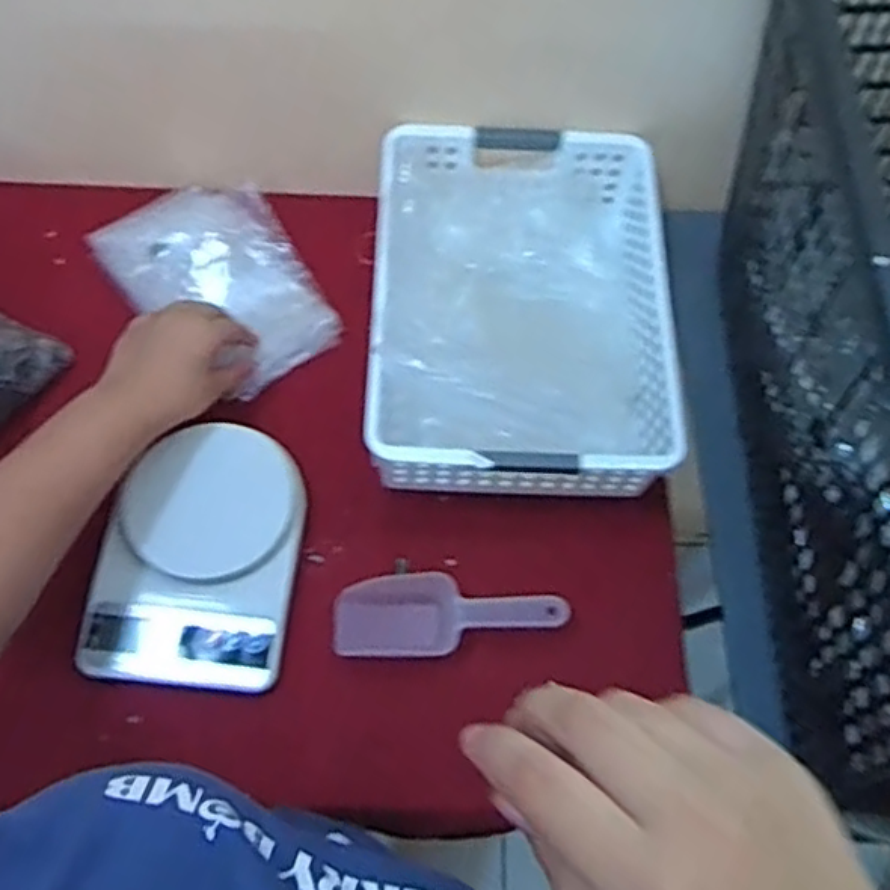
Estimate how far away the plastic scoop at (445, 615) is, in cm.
58.6
